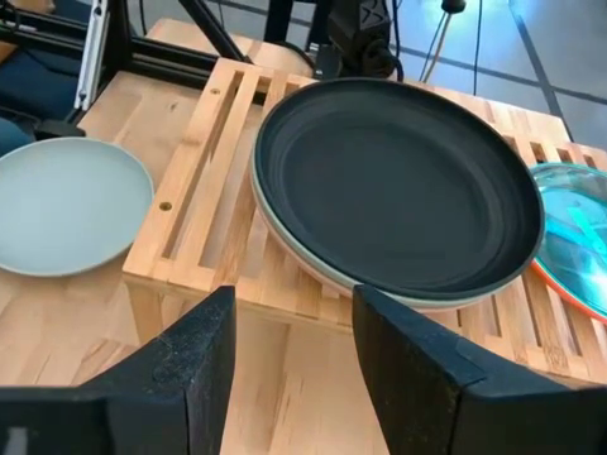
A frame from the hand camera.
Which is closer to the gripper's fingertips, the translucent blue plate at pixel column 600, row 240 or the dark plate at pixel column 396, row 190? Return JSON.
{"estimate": "dark plate"}
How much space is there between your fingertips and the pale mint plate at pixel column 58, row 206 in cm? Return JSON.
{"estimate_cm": 43.5}
